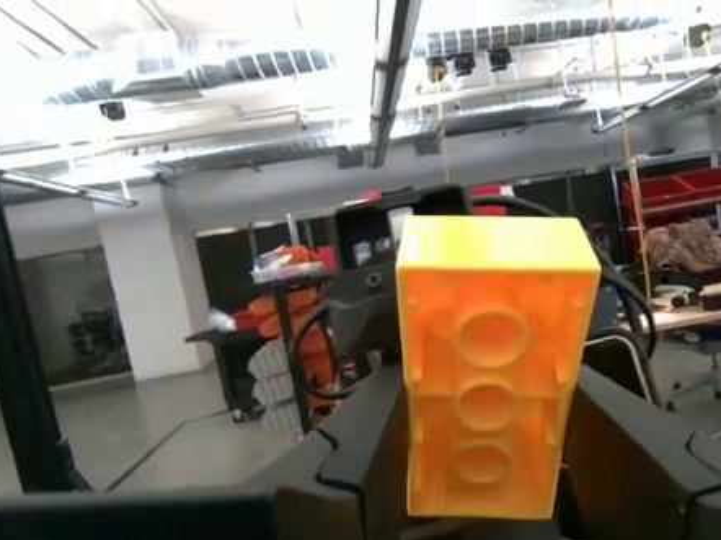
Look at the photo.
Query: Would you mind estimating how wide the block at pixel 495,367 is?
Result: 3.0 cm
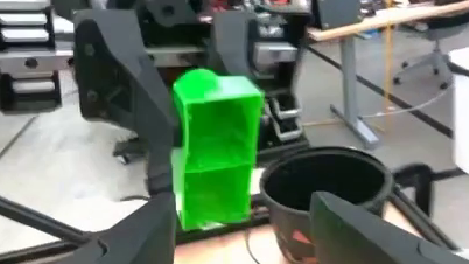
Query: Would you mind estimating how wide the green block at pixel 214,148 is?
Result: 3.2 cm
